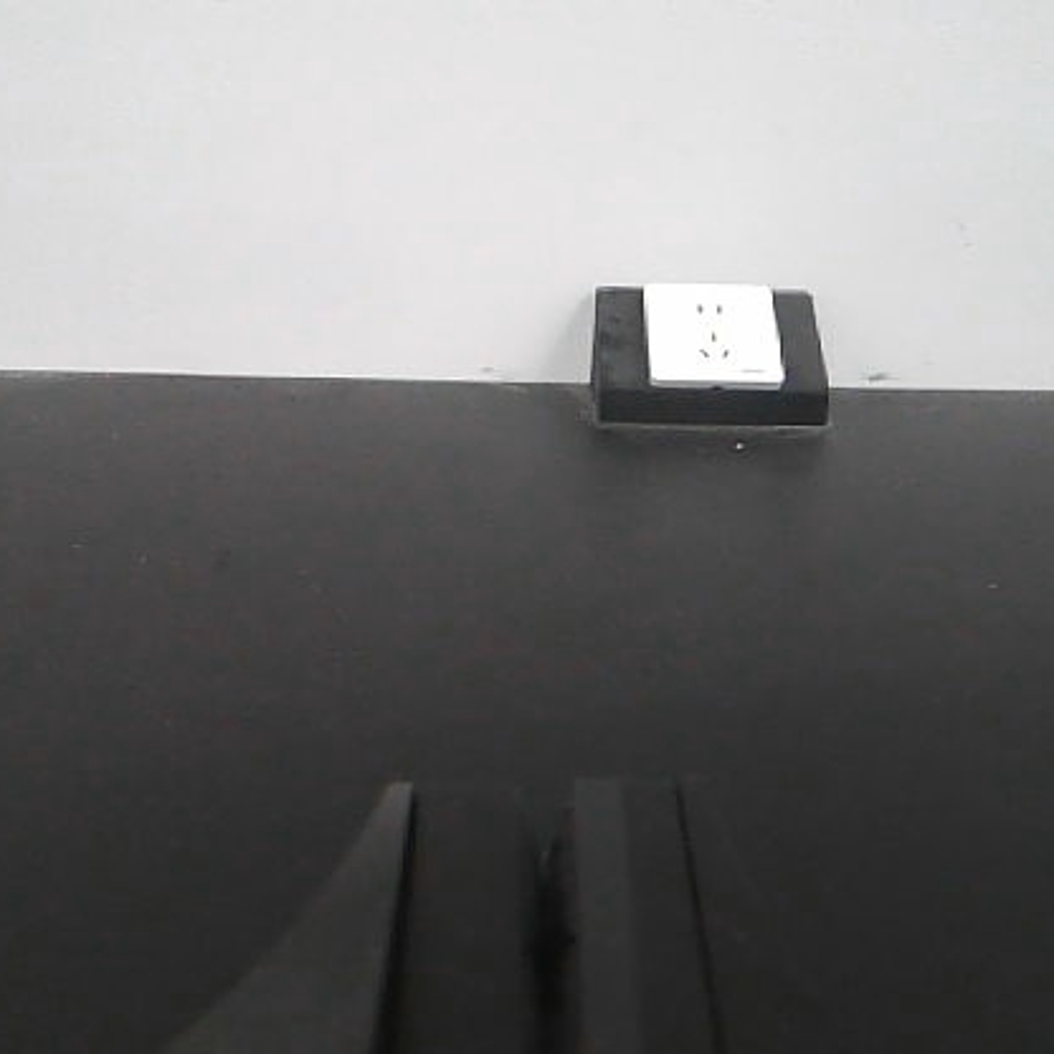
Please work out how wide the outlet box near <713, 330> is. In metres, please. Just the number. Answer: 0.085
